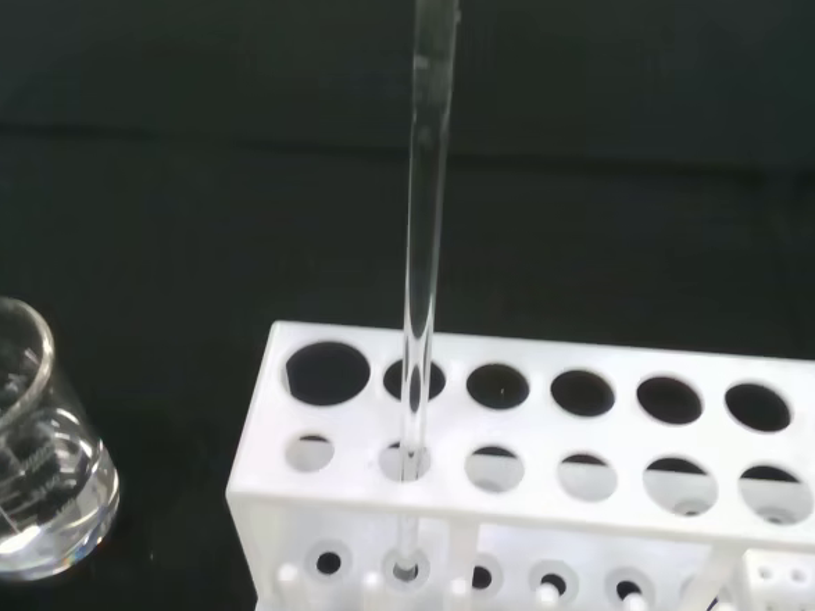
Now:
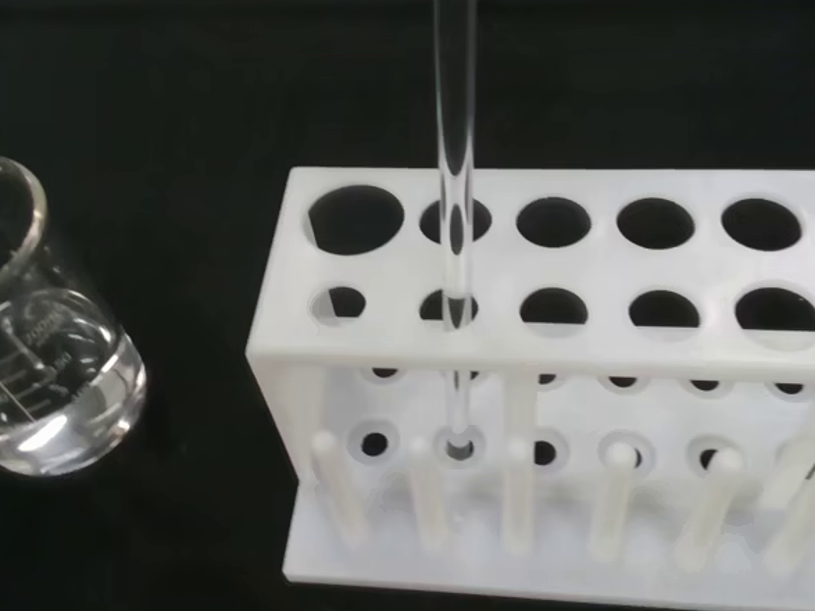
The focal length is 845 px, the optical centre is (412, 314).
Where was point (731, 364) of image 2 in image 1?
[638, 527]
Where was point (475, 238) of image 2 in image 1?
[430, 397]
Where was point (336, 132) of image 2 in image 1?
[308, 261]
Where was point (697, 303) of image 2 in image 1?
[613, 468]
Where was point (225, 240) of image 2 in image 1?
[201, 358]
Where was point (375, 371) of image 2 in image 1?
hidden
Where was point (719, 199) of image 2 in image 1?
[636, 375]
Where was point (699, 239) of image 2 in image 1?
[617, 410]
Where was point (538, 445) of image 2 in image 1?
[476, 570]
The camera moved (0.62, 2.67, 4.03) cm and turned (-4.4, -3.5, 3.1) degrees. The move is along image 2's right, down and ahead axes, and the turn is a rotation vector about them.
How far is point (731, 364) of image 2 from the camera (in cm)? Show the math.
In image 1: (638, 527)
Lens distortion: small
Without the rotation = (638, 527) rotated by (4.4, 3.5, -3.1) degrees = (700, 449)
Disparity in y = 449 - 364 = 85 px
Pixels from centre = 449 - 314 = 135 px
Depth = (focal length * move down - pixels from centre * move ahead) / disparity = (845 * 2.67 - 135 * 4.03) / 85 = (2256.15 - 544.05) / 85 = 1712.1 / 85 = 20.1 cm
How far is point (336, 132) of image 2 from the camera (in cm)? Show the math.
In image 1: (308, 261)
Lens distortion: small
Without the rotation = (308, 261) rotated by (4.4, 3.5, -3.1) degrees = (355, 200)
Disparity in y = 200 - 132 = 68 px
Pixels from centre = 200 - 314 = -114 px
Depth = (focal length * move down - pixels from centre * move ahead) / disparity = (845 * 2.67 - (-114) * 4.03) / 68 = (2256.15 - (-459.42)) / 68 = 2715.57 / 68 = 39.9 cm
